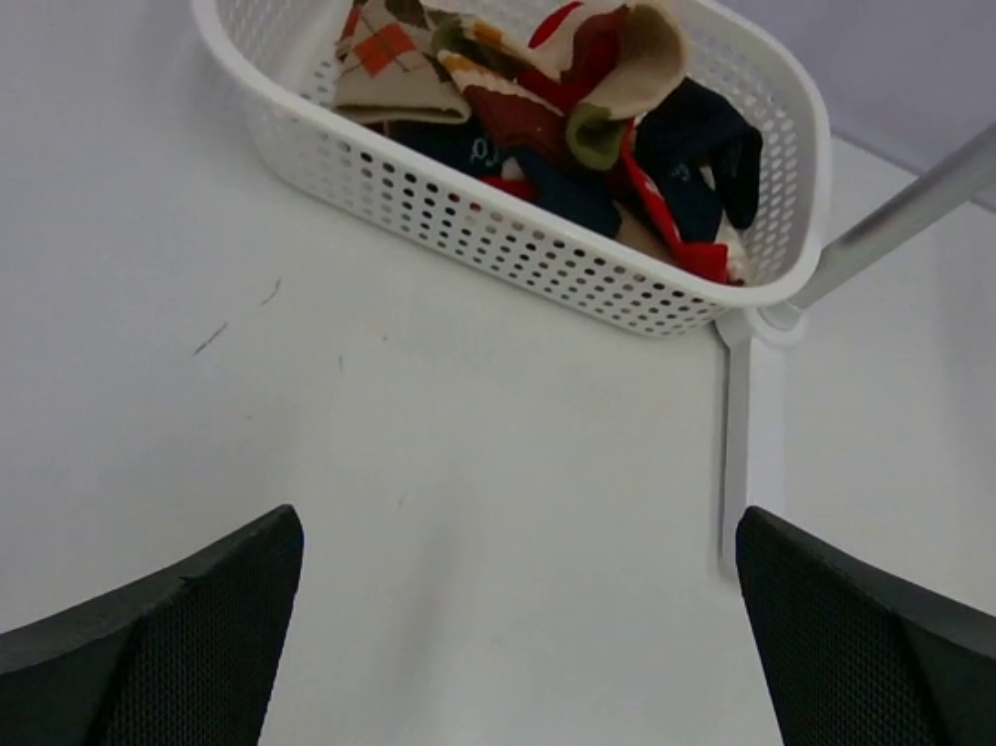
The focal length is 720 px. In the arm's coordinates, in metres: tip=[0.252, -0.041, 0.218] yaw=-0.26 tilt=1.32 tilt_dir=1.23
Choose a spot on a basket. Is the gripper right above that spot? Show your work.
Basket: at (272, 44)
Spot straight below the gripper: (383, 659)
Gap right in the image ≈ -0.097 m
Gap up in the image ≈ 0.341 m
Image right, in the arm's axes = (cos(yaw), sin(yaw)) = (cos(-0.26), sin(-0.26)) = (0.966, -0.257)
Image up, in the arm's axes = (-sin(yaw), cos(yaw)) = (0.257, 0.966)
Move = gap right × image right + gap up × image up = -0.097 × (0.966, -0.257) + 0.341 × (0.257, 0.966) = (-0.006, 0.354) m
New position = tip + move = (0.252, -0.041) + (-0.006, 0.354) = (0.246, 0.313) m
Distance to move = √((-0.006)² + 0.354²) = 0.354 m
Lined up (within 0.02 m)? 0.354 ≥ 0.02, so no
